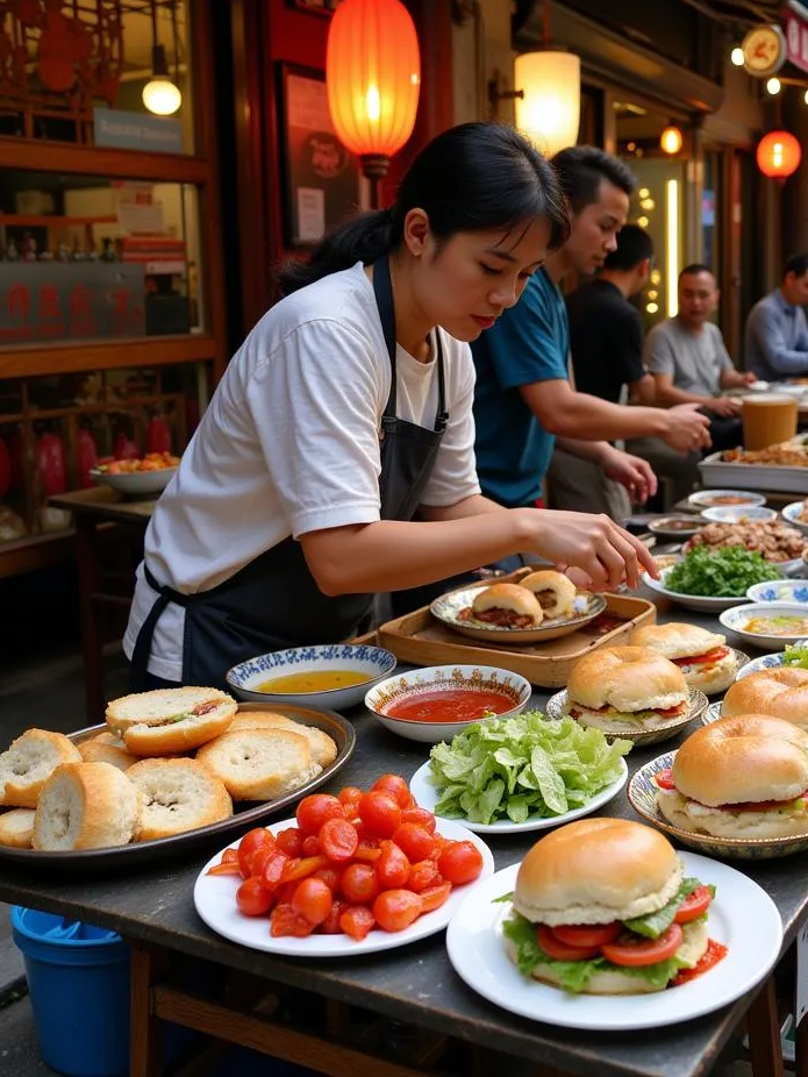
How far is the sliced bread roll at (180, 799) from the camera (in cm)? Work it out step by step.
Edges: (139, 801), (232, 801)
Real size ≈ 15.1 cm
Size in the image = 232 − 139 = 93 px
Focal length ≈ 1120 px
Distance = focal length × real size ÷ size in the image = 1120 × 15.1 ÷ 93 = 181.8 cm
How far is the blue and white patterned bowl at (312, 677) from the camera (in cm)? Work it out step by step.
Edges: (227, 682), (396, 668)
Real size ≈ 37.0 cm
Size in the image = √((396 − 227)² + (682 − 668)²) = 170 px
Distance = focal length × real size ÷ size in the image = 1120 × 37.0 ÷ 170 = 243.8 cm
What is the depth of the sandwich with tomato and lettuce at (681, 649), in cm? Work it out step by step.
Edges: (638, 629), (725, 690)
Real size ≈ 24.0 cm
Size in the image = √((725 − 638)² + (690 − 629)²) = 106 px
Distance = focal length × real size ÷ size in the image = 1120 × 24.0 ÷ 106 = 253.6 cm
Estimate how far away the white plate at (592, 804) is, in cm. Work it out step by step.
Edges: (409, 785), (626, 784)
Real size ≈ 36.3 cm
Size in the image = √((626 − 409)² + (785 − 784)²) = 217 px
Distance = focal length × real size ÷ size in the image = 1120 × 36.3 ÷ 217 = 187.4 cm
